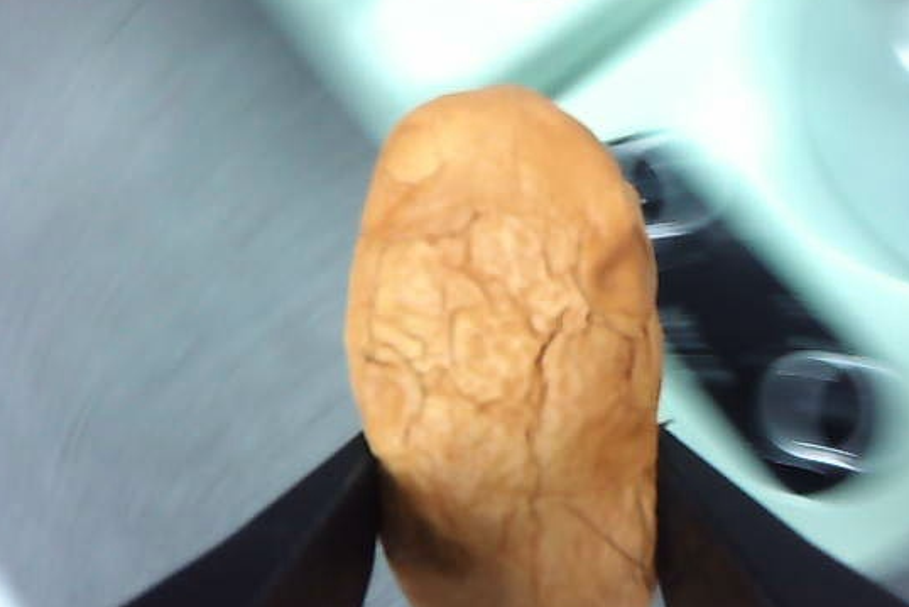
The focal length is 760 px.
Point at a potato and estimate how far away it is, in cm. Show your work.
Position in the image: (506, 337)
Endpoints: (352, 379), (659, 379)
Apparent span = 659 - 352 = 307 px
Real span ≈ 4.6 cm
Depth = focal length × real span / apparent span = 760 × 4.6 / 307 = 11.4 cm
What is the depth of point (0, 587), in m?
0.272
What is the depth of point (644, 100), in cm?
25.5
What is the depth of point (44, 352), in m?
0.291
